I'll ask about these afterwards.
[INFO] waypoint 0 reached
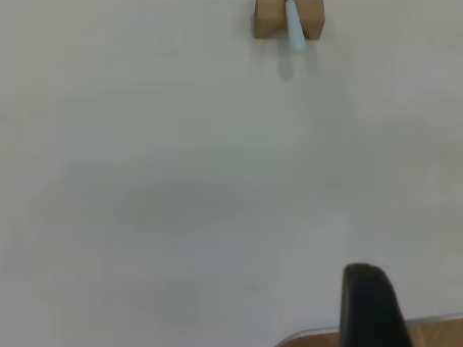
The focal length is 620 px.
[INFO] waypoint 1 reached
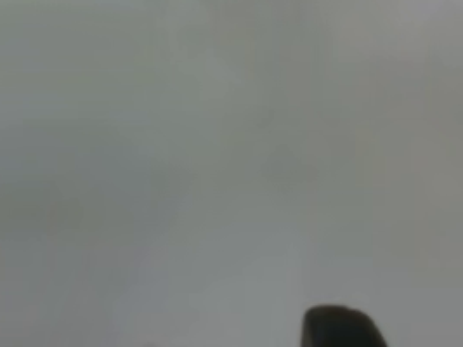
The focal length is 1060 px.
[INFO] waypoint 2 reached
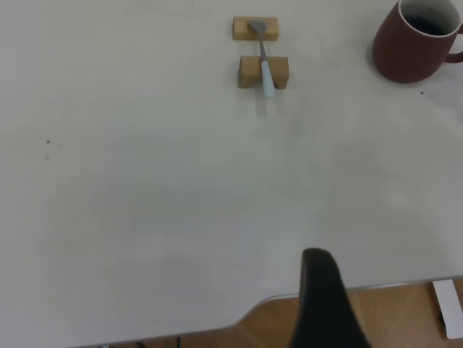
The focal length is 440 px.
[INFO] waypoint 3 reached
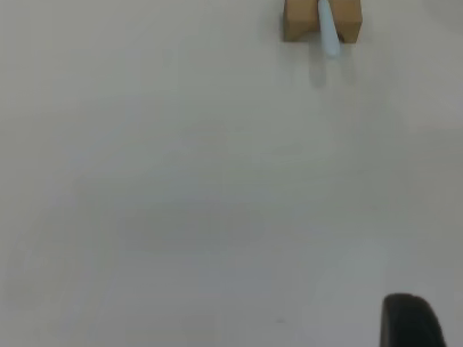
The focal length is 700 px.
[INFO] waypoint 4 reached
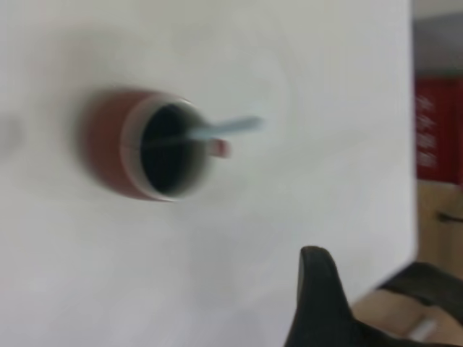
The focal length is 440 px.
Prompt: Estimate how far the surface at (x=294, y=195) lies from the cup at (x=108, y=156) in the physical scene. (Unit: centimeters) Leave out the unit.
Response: 30.0

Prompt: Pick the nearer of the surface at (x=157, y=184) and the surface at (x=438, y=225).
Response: surface at (x=157, y=184)

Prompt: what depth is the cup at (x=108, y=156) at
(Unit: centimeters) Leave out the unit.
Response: 35.3

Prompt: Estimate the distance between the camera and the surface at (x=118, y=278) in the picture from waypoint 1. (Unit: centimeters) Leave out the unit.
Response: 48.0

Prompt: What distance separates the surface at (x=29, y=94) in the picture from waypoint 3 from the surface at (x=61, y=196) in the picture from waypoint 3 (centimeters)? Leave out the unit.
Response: 9.0

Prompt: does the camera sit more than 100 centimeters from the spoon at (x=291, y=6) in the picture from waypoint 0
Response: Nope

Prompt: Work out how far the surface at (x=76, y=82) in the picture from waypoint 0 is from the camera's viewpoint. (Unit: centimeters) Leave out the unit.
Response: 53.9

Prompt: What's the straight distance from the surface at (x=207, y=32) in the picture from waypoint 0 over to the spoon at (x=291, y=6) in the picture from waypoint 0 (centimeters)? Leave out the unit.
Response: 8.2

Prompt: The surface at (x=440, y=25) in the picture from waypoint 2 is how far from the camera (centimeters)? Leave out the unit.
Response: 56.3

